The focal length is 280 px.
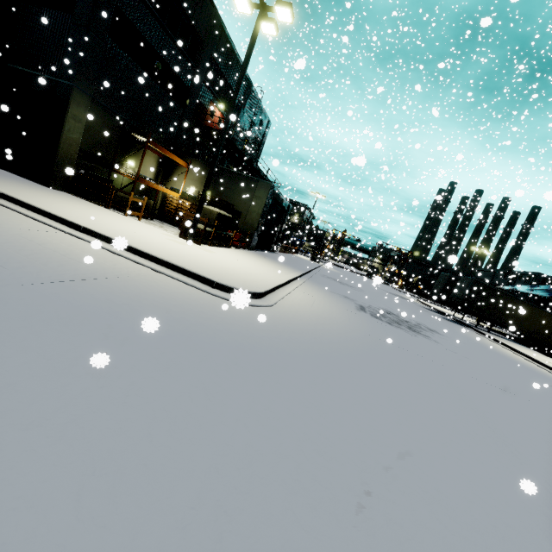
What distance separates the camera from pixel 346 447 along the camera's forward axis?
2.98 metres

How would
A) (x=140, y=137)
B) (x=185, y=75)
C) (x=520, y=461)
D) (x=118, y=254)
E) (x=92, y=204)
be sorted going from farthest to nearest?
1. (x=185, y=75)
2. (x=140, y=137)
3. (x=92, y=204)
4. (x=118, y=254)
5. (x=520, y=461)

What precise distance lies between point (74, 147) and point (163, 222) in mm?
6269

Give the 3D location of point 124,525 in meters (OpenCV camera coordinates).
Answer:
(-0.88, 1.45, 1.60)

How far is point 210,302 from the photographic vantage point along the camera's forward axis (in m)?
6.09

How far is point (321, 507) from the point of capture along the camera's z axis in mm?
2168

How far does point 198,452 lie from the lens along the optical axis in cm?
226

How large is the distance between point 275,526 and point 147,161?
840 inches

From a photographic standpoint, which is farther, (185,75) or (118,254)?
(185,75)

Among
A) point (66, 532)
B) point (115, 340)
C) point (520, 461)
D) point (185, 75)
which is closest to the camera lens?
point (66, 532)

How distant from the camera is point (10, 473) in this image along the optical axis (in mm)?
1640

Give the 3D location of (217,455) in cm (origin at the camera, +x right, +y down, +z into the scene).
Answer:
(-48, 149, 229)

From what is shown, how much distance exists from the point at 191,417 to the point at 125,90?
1893cm

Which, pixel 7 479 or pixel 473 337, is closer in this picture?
pixel 7 479

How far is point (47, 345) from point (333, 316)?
7.88m

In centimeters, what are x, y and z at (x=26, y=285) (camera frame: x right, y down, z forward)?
(-351, 14, 388)

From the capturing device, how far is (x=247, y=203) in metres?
19.8

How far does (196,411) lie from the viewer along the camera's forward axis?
8.83ft

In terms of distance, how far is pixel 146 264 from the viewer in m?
7.01

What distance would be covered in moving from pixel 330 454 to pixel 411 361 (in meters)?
5.47

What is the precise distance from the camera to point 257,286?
808cm

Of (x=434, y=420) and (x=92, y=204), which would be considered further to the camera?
(x=92, y=204)

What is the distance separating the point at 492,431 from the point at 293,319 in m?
4.37
